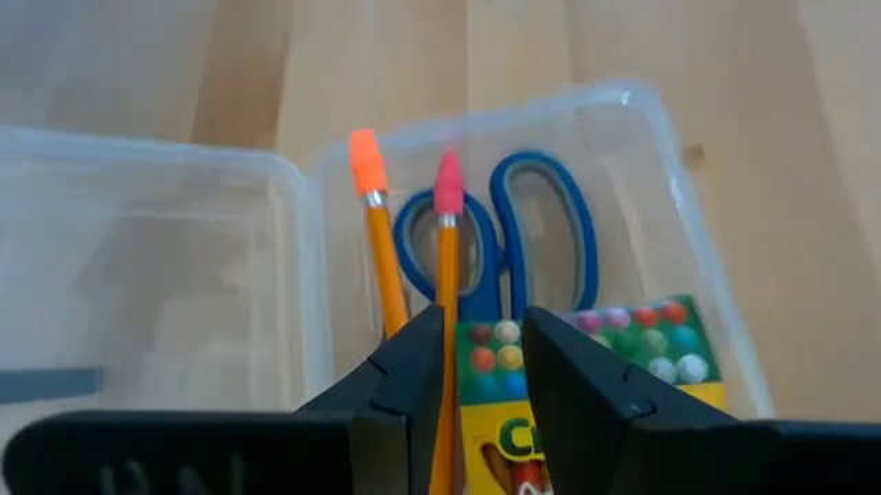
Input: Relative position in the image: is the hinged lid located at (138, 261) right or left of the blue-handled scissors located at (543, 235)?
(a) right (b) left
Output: (b) left
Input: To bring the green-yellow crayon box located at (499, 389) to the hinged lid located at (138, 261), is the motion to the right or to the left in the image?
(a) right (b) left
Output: (b) left
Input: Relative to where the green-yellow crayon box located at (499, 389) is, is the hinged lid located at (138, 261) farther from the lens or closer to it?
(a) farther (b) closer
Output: (a) farther
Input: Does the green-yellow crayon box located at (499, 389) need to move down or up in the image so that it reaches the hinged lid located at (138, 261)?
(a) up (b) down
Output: (a) up
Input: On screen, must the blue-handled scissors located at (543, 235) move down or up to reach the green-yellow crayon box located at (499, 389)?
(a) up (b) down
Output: (b) down
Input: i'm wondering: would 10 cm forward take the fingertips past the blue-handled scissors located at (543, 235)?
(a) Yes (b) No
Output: (a) Yes
